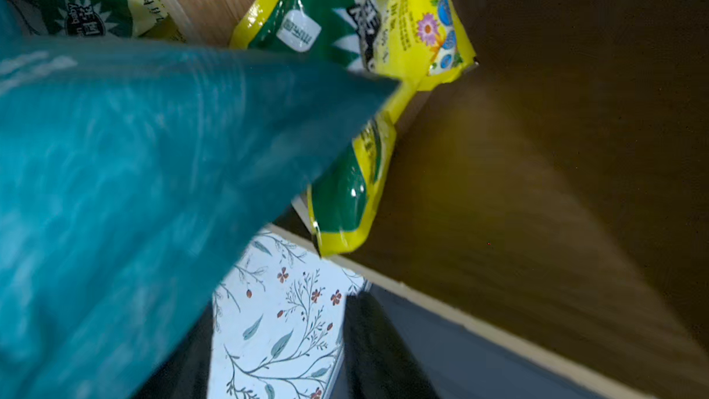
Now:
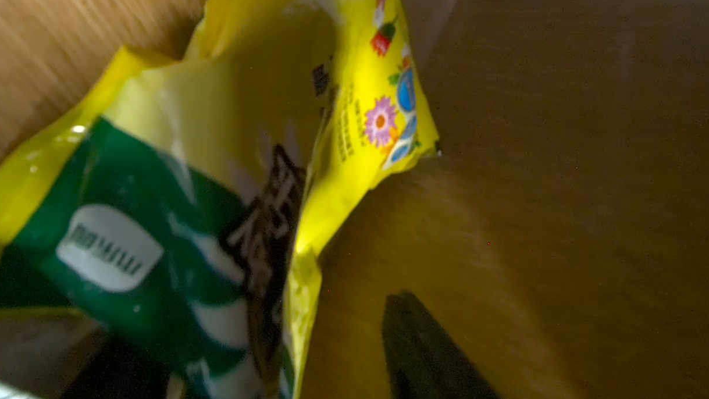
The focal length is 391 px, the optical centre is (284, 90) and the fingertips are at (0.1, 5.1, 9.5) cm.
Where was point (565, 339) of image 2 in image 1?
[560, 149]
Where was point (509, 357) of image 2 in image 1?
[521, 162]
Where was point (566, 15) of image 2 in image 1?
out of view
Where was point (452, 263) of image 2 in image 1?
[485, 128]
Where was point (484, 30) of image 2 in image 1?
out of view
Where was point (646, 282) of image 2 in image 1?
[619, 113]
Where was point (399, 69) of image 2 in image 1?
out of view
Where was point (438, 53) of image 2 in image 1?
[484, 17]
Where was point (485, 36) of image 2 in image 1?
[519, 3]
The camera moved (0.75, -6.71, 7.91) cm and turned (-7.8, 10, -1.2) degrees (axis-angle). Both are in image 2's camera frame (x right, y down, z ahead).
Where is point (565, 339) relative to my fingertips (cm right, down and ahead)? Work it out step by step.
In image 1: (560, 149)
Lens distortion: small
With the camera's turn undone = (560, 149) rotated by (7.8, -10, 1.2) degrees = (465, 97)
Shift in y = 97 - 339 = -242 px
Pixels from centre = 97 - 90 = 7 px
Depth = (focal length * move down - pixels from centre * move ahead) / shift = (391 * (-6.71) - 7 * 7.91) / (-242) = (-2623.61 - 55.37) / (-242) = -2678.98 / (-242) = 11.1 cm
Right of the camera: about 8.0 cm
Down from the camera: about 6.6 cm
Offset = (right, down, depth) - fingertips = (8.0, 6.6, 11.1) - (0.1, 5.1, 9.5) = (7.9, 1.5, 1.6) cm
Would closing now pinch that exact spot? no
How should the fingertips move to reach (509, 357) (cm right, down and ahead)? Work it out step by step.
In image 1: (521, 162)
Lens distortion: small
With the camera's turn undone = (521, 162) rotated by (7.8, -10, 1.2) degrees = (432, 108)
Shift in y = 108 - 357 = -249 px
Pixels from centre = 108 - 90 = 18 px
Depth = (focal length * move down - pixels from centre * move ahead) / shift = (391 * (-6.71) - 18 * 7.91) / (-249) = (-2623.61 - 142.38) / (-249) = -2765.99 / (-249) = 11.1 cm
Right of the camera: about 6.4 cm
Down from the camera: about 7.1 cm
Offset = (right, down, depth) - fingertips = (6.4, 7.1, 11.1) - (0.1, 5.1, 9.5) = (6.3, 2.0, 1.6) cm
Would closing now pinch that exact spot? no
